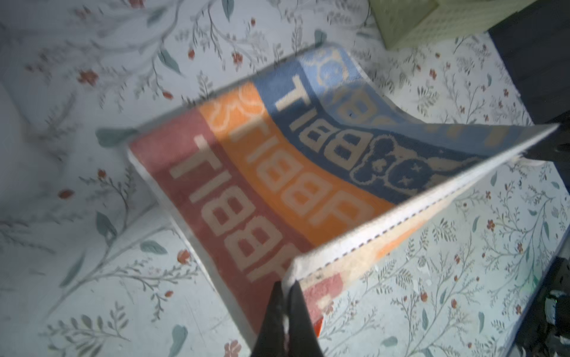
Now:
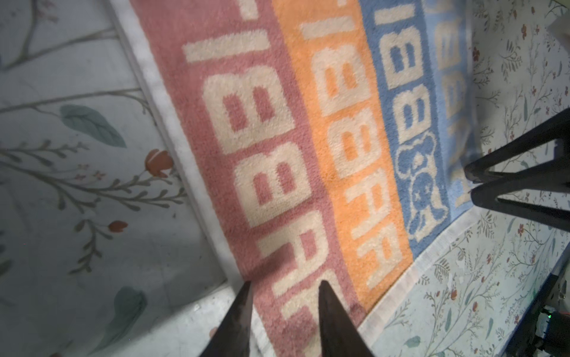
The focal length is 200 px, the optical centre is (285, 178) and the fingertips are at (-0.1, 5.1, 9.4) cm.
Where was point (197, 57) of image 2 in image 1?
[196, 199]
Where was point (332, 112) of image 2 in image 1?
[280, 187]
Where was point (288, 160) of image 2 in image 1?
[258, 225]
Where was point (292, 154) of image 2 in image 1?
[260, 221]
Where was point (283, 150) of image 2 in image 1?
[253, 222]
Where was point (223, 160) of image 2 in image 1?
[217, 239]
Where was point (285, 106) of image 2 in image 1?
[248, 200]
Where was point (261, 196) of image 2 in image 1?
[245, 251]
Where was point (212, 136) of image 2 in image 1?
[210, 231]
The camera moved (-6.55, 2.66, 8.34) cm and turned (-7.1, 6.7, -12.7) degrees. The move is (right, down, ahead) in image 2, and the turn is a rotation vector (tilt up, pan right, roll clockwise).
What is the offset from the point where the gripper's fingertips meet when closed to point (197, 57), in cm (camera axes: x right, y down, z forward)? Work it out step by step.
In image 1: (196, 199)
Lens distortion: small, but non-square pixels can throw off triangulation
Depth by eye ≈ 9.1 cm
Right of the camera ≈ -4.0 cm
Down from the camera ≈ -5.1 cm
Offset = (right, down, depth) − fingertips = (-4.0, -5.1, 9.1) − (-0.1, 5.1, 9.4) = (-3.9, -10.2, -0.3) cm
Between the fingers? no
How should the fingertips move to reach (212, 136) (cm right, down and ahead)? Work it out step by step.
In image 1: (210, 231)
Lens distortion: small, but non-square pixels can throw off triangulation
Depth by eye ≈ 9.6 cm
Right of the camera = (x − centre x) × depth ÷ focal length = (212 − 285) × 9.6 ÷ 200 = -3.5 cm
Down from the camera = (y − centre y) × depth ÷ focal length = (136 − 178) × 9.6 ÷ 200 = -2.0 cm
Offset = (right, down, depth) − fingertips = (-3.5, -2.0, 9.6) − (-0.1, 5.1, 9.4) = (-3.4, -7.1, 0.2) cm
Between the fingers? no
